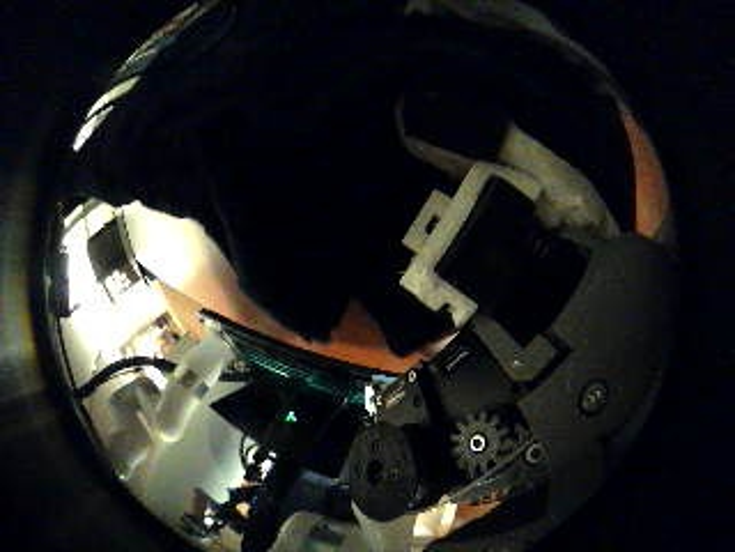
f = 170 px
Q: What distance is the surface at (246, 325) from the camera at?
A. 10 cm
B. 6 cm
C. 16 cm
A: C. 16 cm
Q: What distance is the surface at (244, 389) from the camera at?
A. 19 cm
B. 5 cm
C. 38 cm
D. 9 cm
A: C. 38 cm
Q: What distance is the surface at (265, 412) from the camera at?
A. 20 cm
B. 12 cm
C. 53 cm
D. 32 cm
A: D. 32 cm
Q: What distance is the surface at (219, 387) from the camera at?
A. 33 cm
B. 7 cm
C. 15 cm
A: A. 33 cm
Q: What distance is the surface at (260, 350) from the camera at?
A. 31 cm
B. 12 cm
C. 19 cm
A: A. 31 cm
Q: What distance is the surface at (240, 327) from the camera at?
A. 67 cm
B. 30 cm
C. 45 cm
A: B. 30 cm
